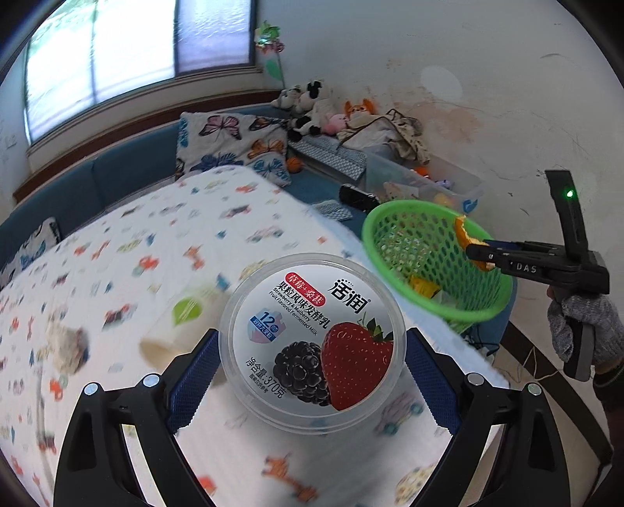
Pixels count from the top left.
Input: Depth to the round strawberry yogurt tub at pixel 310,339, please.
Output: 104 mm
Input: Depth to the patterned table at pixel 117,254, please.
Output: 301 mm
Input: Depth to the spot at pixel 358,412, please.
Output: 91 mm
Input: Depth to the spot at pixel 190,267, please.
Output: 288 mm
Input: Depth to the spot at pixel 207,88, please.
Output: 1354 mm
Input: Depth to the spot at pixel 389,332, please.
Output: 105 mm
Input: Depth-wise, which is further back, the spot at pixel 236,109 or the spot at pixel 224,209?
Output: the spot at pixel 236,109
